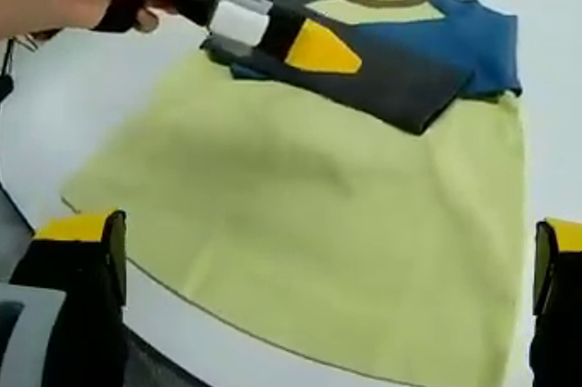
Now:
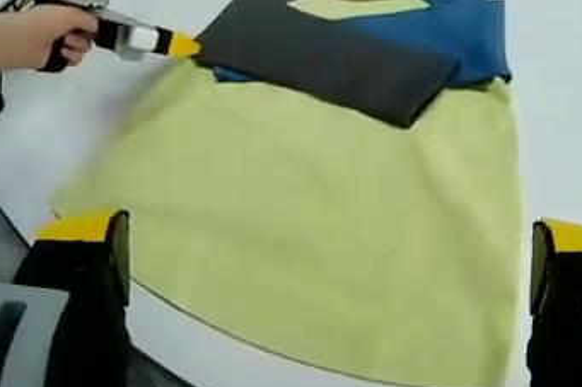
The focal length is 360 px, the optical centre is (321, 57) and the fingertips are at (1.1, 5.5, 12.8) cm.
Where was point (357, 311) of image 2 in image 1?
[363, 310]
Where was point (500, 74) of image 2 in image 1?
[511, 87]
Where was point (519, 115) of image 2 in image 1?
[527, 128]
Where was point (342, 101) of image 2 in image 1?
[357, 105]
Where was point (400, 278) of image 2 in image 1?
[406, 280]
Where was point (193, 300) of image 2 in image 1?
[202, 293]
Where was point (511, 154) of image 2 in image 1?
[518, 165]
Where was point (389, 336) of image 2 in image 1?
[394, 335]
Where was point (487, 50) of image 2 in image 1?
[499, 63]
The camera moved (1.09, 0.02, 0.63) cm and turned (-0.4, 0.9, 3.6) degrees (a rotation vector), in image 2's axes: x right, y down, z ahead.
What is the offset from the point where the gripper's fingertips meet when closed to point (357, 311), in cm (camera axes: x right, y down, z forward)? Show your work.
Match in image 1: (363, 310)
Lens distortion: too large to triangulate
Depth ≈ 16.3 cm
Right of the camera ≈ 2.0 cm
Down from the camera ≈ 14.1 cm
Offset = (right, down, depth) − fingertips = (2.0, 14.1, 16.3) − (1.1, 5.5, 12.8) = (0.9, 8.6, 3.5) cm
If I closed now, would that point be between the fingertips? no
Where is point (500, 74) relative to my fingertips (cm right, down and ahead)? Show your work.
Match in image 1: (511, 87)
Lens distortion: too large to triangulate
Depth ≈ 27.6 cm
Right of the camera ≈ 15.1 cm
Down from the camera ≈ 1.4 cm
Offset = (right, down, depth) − fingertips = (15.1, 1.4, 27.6) − (1.1, 5.5, 12.8) = (14.0, -4.1, 14.8) cm
If I closed now, would that point be between the fingertips? no
